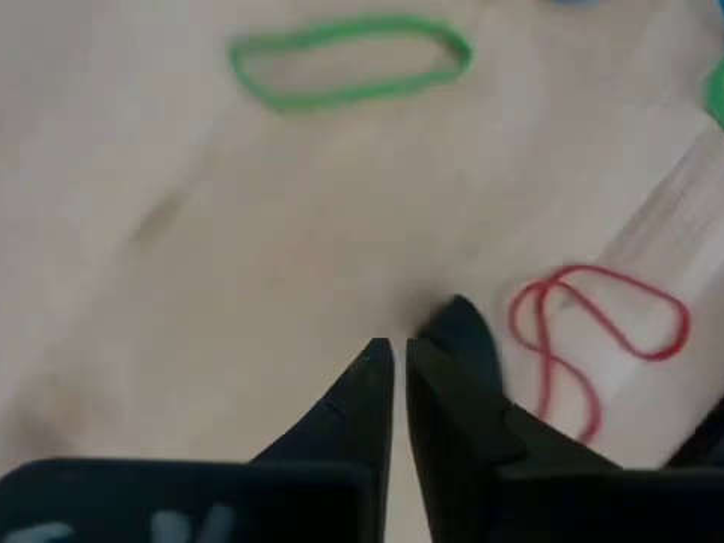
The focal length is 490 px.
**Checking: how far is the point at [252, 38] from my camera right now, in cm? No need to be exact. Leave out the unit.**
16

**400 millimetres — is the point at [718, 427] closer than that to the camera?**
Yes

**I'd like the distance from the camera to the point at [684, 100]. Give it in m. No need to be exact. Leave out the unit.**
0.19

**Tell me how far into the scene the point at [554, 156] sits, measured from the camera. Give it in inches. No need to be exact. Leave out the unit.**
7

